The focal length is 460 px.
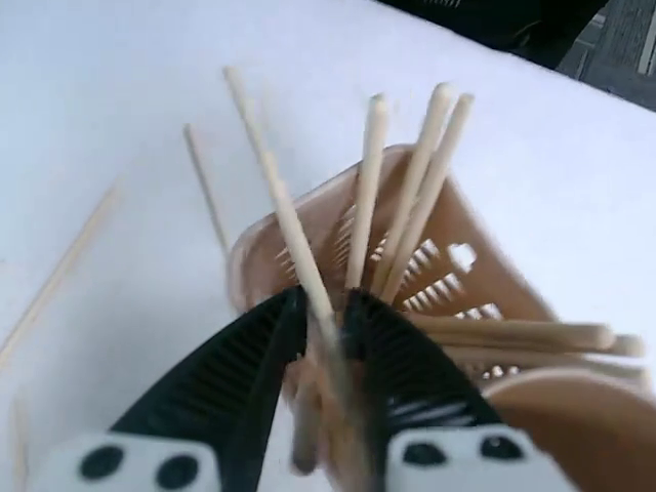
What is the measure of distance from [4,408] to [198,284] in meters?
0.131

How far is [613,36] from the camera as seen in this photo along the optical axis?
1.218m

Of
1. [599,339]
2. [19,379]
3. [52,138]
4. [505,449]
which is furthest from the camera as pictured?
[52,138]

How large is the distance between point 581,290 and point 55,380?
33.0cm

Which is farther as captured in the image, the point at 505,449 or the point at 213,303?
the point at 213,303

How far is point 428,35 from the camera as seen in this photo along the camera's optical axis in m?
0.345

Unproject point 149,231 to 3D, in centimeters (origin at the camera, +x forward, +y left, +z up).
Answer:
(30.1, 12.2, 1.0)

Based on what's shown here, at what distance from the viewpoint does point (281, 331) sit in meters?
0.117

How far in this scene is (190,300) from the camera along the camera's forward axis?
290 millimetres

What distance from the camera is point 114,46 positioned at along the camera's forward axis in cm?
33.3

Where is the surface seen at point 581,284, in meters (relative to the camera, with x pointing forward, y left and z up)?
(0.302, -0.158, -0.025)

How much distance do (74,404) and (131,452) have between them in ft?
0.787

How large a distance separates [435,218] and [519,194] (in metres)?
0.170

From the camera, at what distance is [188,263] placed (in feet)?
0.972

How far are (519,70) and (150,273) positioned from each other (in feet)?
0.966

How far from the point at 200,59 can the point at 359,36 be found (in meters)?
0.117

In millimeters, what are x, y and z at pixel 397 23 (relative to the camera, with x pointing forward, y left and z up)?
(346, -44, 167)

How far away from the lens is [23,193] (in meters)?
0.304

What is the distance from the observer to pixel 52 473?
0.227 feet

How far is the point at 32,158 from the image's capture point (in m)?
0.310

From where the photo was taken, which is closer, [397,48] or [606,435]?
[606,435]

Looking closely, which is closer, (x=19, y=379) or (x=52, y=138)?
(x=19, y=379)

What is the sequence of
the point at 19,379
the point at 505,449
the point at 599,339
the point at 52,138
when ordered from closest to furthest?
the point at 505,449, the point at 599,339, the point at 19,379, the point at 52,138
